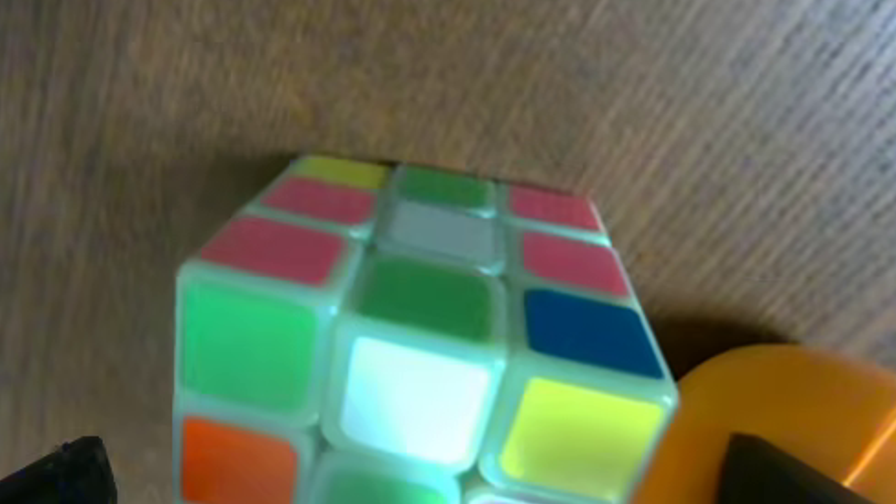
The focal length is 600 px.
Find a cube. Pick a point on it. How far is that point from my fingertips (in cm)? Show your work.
Where the fingertips would meet: at (400, 471), depth ≈ 9.5 cm
Cube: at (420, 325), depth ≈ 6.3 cm
Ahead = object depth − fingertip depth = 6.3 − 9.5 = -3.2 cm
Right of the fingertips ≈ 0.2 cm
Down from the fingertips ≈ -2.7 cm
Distance = √(ahead² + right² + down²) = √((-3.2)² + 0.2² + (-2.7)²) = 4.2 cm
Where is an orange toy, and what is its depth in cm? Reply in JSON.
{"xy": [876, 429], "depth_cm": 8.8}
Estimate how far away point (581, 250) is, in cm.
8.9
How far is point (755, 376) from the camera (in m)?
0.107
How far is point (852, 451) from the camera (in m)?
0.087
